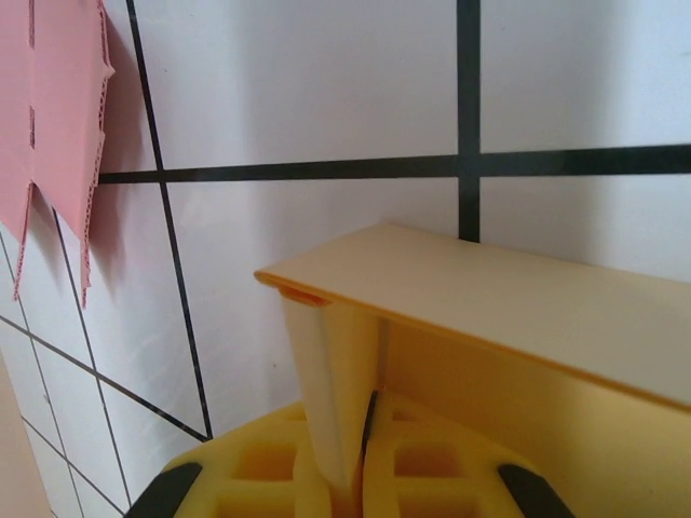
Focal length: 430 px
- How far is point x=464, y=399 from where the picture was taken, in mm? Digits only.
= 84
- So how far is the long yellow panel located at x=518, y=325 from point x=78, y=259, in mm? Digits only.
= 204
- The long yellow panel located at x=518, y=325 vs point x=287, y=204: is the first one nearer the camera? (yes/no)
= Yes.
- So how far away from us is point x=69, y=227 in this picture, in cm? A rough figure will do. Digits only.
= 19
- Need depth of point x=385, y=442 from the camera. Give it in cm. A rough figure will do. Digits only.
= 7
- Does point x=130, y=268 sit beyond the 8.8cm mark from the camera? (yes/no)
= Yes.
